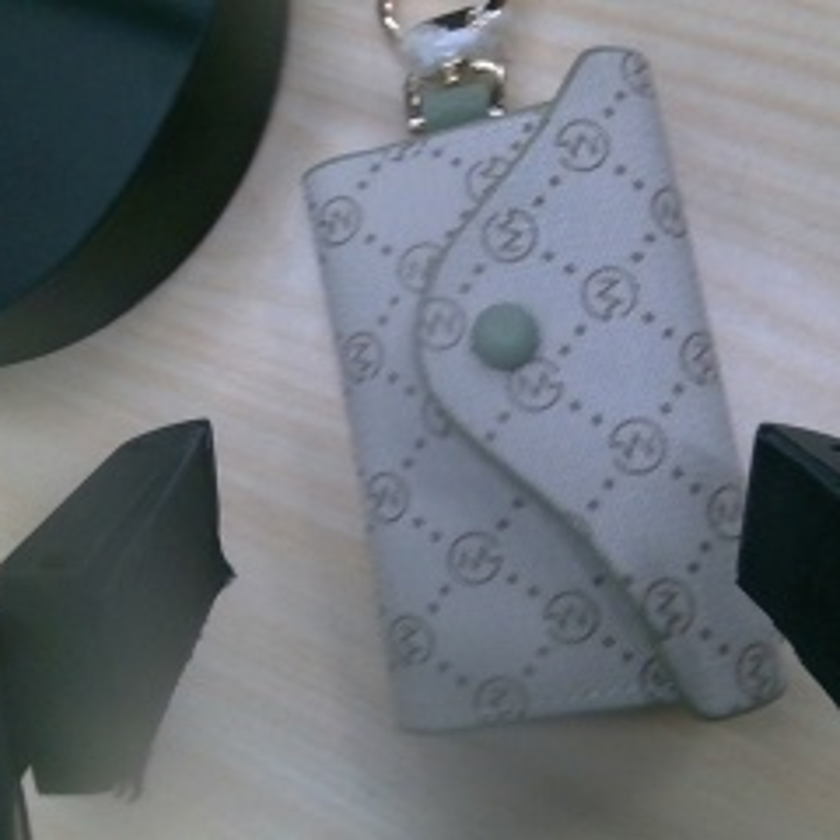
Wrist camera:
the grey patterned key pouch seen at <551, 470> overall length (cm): 10.0
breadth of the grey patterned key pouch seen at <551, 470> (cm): 6.1
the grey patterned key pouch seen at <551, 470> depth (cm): 11.6
